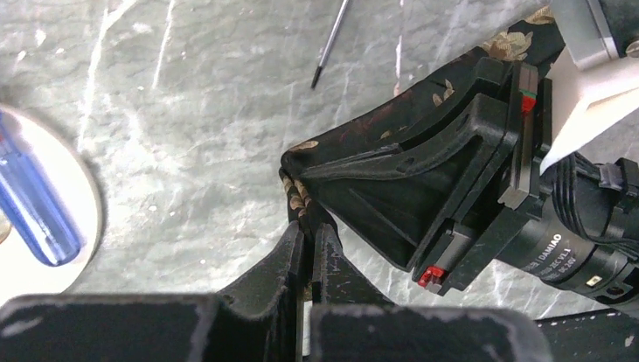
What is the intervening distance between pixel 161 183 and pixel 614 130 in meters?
0.322

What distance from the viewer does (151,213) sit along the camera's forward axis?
22.3cm

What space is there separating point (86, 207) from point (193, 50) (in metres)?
0.103

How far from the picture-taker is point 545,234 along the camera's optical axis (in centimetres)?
14.7

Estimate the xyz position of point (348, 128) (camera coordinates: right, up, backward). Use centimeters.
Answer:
(1.7, 3.1, -22.5)

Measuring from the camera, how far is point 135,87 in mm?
205

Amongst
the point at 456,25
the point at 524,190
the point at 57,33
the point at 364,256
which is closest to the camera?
the point at 524,190

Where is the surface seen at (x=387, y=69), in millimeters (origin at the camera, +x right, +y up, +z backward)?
(42, 68, -231)

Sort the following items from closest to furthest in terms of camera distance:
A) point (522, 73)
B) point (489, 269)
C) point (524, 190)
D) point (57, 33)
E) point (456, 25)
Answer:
point (524, 190) → point (522, 73) → point (57, 33) → point (456, 25) → point (489, 269)

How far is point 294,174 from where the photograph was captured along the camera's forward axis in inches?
8.52

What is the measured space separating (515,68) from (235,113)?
0.476ft

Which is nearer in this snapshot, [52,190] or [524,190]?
[524,190]

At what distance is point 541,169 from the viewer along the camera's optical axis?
130 mm

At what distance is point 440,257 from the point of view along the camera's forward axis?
174 mm

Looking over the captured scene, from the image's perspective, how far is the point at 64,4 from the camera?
0.190m

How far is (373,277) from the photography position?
266 millimetres

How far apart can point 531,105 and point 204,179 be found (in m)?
0.173

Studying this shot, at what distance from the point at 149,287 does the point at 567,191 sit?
0.229 meters

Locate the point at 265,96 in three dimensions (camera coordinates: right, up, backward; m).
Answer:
(-0.031, 0.049, -0.220)

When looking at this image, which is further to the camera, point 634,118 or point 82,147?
point 634,118

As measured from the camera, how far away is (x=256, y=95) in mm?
219

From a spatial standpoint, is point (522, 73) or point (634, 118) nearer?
point (522, 73)

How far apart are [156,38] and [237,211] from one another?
0.105 metres
